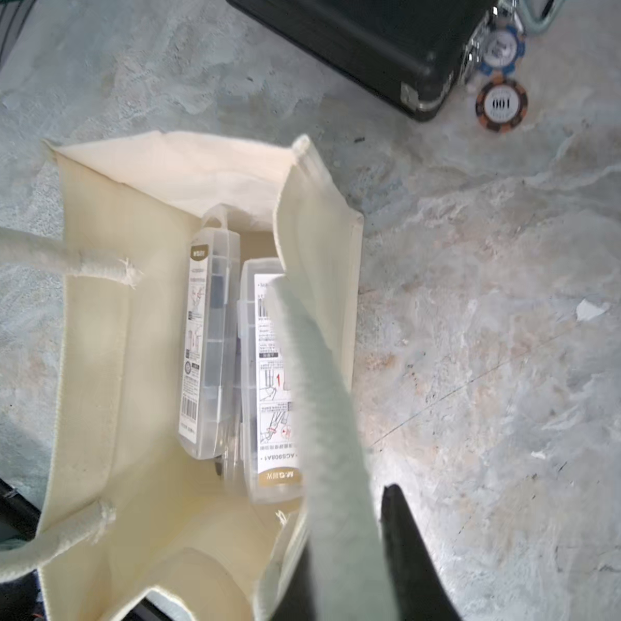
Drag the poker chip at pixel [502, 100] horizontally toward the nearest side edge of the frame. Which of its sides is at the front, left or right?
=> right
If the robot turned its wrist camera as little as possible so that the poker chip at pixel [502, 100] just slipped out of view, would it turn right or left?
=> left
